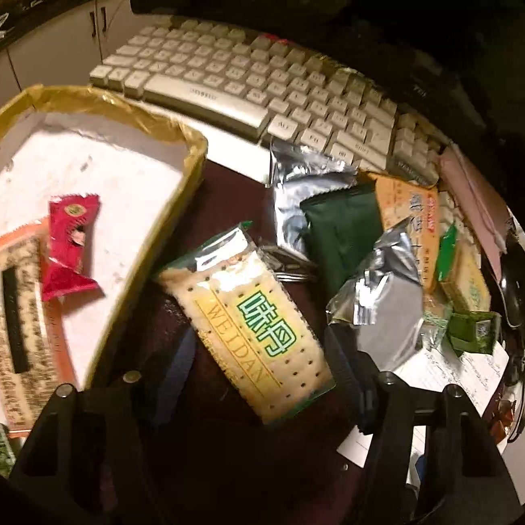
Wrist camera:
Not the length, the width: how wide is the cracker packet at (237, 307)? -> Around 4.4 centimetres, I'd say.
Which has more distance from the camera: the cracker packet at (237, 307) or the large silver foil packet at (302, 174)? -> Probably the large silver foil packet.
